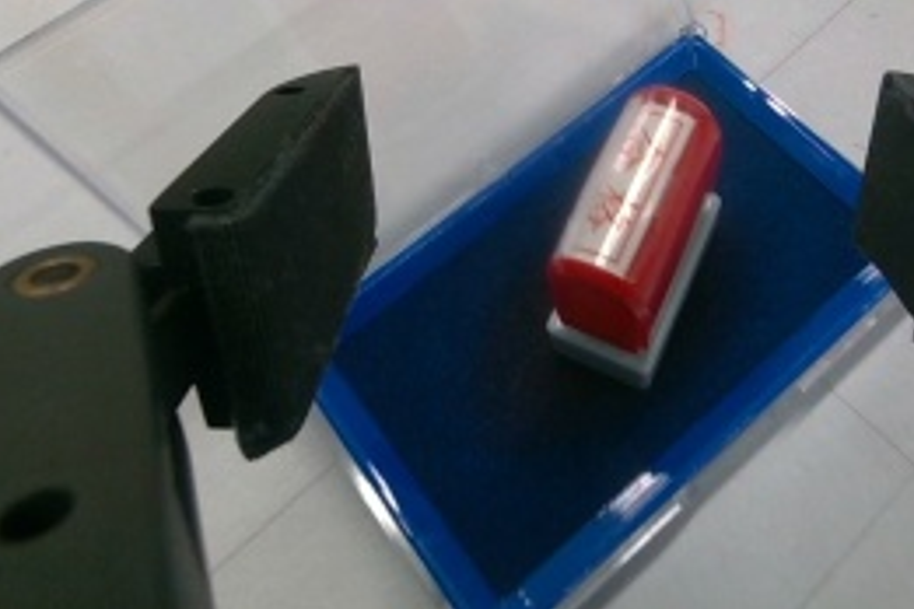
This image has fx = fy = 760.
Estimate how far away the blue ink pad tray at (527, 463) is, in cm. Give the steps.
Real span ≈ 13.0 cm
Opposite edges: (395, 519), (801, 123)
Span in the image = √((801 - 395)² + (519 - 123)²) = 567 px
Depth = focal length · real span / span in the image = 760 · 13.0 / 567 = 17.4 cm
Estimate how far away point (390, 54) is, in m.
0.191
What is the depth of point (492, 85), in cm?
22.0
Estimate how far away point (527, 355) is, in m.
0.172
